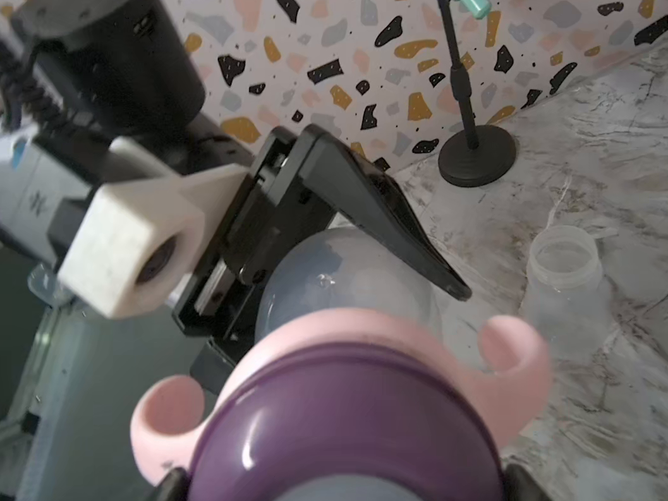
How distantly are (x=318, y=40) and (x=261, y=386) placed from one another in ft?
2.038

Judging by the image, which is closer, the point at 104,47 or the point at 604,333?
the point at 104,47

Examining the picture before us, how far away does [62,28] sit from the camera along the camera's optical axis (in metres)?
0.170

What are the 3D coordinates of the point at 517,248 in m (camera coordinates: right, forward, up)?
(0.234, 0.532, 0.003)

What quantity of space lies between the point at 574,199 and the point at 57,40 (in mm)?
561

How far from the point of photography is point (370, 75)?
26.12 inches

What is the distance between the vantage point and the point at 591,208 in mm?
521

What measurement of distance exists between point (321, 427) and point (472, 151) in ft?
2.055

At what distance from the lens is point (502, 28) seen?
64.5 cm

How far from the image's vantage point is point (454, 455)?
7.7 centimetres

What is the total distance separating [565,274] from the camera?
34.3cm

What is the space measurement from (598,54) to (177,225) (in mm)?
809

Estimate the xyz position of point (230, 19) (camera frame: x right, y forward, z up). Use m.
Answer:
(-0.140, 0.584, 0.296)

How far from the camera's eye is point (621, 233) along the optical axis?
487 millimetres

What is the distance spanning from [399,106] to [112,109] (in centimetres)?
57.5

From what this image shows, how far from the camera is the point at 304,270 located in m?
0.171

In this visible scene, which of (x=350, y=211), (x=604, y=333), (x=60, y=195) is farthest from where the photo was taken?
(x=604, y=333)

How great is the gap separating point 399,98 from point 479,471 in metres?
0.678

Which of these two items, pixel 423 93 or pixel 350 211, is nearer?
pixel 350 211

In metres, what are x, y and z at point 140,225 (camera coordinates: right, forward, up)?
(-0.050, 0.112, 0.006)

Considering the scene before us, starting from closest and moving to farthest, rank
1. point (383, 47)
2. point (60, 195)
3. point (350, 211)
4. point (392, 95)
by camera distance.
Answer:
point (60, 195), point (350, 211), point (383, 47), point (392, 95)

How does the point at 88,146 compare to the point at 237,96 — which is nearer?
the point at 88,146

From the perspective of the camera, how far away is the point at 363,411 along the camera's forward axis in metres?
0.075
